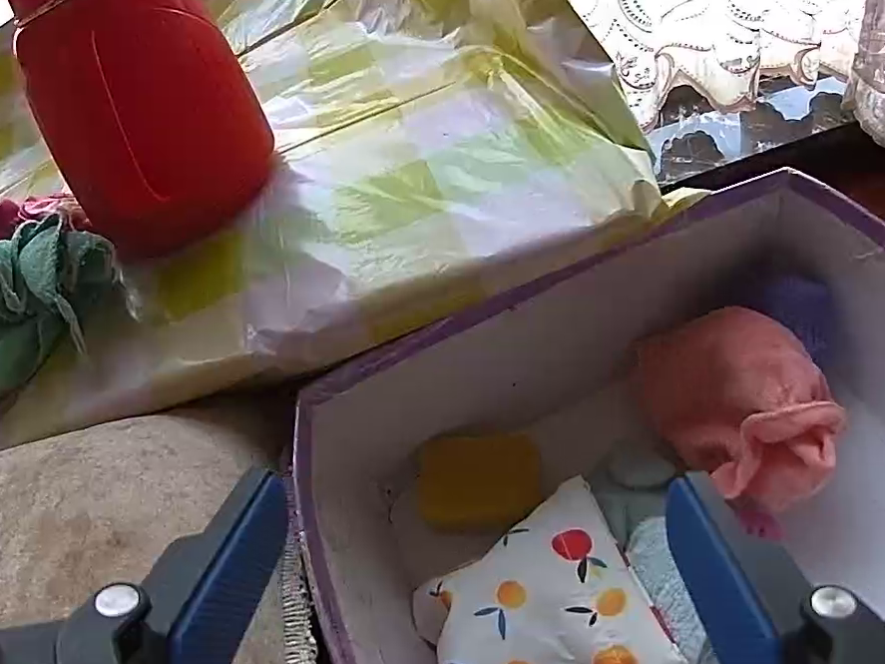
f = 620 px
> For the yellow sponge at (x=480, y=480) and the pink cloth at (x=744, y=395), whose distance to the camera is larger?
Probably the yellow sponge.
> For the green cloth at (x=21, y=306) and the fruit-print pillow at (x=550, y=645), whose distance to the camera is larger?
Probably the green cloth.
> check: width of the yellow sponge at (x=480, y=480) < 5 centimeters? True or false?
false
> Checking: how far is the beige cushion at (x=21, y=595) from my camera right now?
The depth is 15.0 centimeters.
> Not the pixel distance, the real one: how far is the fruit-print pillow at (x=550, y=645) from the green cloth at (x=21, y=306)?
It's about 32.0 centimeters.
